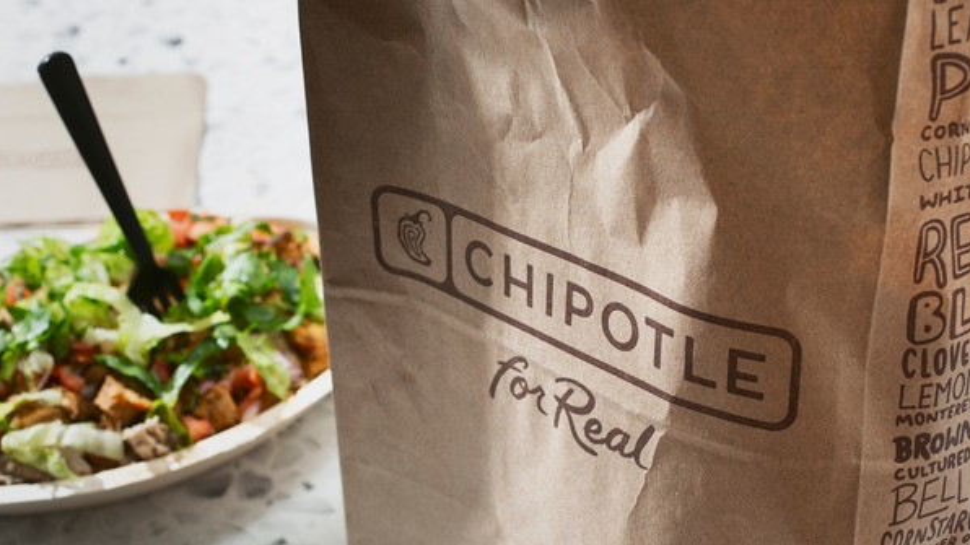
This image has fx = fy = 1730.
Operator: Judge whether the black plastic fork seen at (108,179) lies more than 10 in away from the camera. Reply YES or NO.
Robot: YES
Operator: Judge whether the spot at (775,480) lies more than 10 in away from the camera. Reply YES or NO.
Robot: YES
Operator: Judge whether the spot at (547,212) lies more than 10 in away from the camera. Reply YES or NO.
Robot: YES
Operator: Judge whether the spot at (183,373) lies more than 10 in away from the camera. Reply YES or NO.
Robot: YES
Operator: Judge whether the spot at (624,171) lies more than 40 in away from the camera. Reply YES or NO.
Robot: NO
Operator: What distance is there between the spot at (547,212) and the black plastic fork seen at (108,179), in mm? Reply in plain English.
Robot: The straight-line distance between the spot at (547,212) and the black plastic fork seen at (108,179) is 246 mm.
